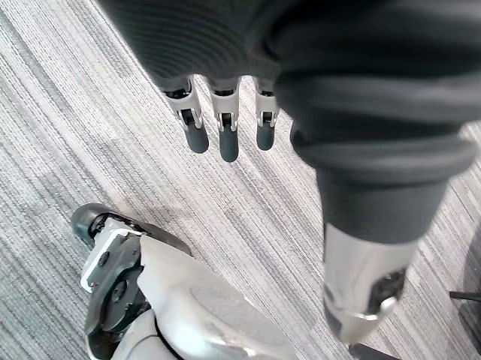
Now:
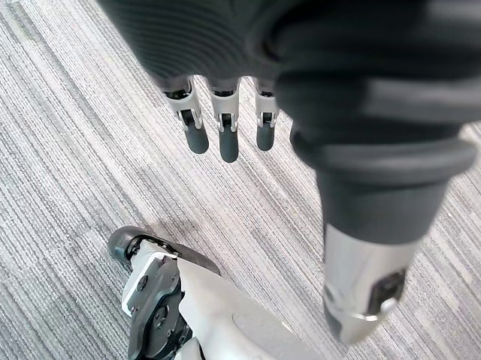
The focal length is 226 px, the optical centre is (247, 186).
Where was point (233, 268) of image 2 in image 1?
[204, 248]
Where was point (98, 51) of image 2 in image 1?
[54, 12]
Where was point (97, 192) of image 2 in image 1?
[55, 168]
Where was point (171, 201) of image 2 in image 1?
[139, 179]
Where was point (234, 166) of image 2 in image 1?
hidden
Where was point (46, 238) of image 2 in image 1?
[0, 217]
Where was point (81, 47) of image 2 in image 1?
[36, 7]
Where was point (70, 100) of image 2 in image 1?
[23, 66]
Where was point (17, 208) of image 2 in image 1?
out of view
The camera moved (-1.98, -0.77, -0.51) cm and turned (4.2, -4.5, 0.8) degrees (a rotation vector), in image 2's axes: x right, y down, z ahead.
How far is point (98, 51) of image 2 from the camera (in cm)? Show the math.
In image 1: (54, 12)
Lens distortion: small
With the camera's turn undone = (54, 12) rotated by (-4.2, 4.5, -0.8) degrees = (89, 48)
Parallax in x = 89 − 98 = -9 px, too small to triangulate
Depth ≈ 47.3 cm
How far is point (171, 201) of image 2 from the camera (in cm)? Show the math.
In image 1: (139, 179)
Lens distortion: small
With the camera's turn undone = (139, 179) rotated by (-4.2, 4.5, -0.8) degrees = (160, 197)
Parallax in x = 160 − 171 = -11 px
Pixels from centre = 160 − 247 = -87 px
Depth = (focal length × move right − pixels from centre × move ahead) ÷ parallax = (226 × (-1.98) − (-87) × (-0.51)) ÷ (-11) = (-447.48 − 44.37) ÷ (-11) = -491.85 ÷ (-11) = 44.7 cm
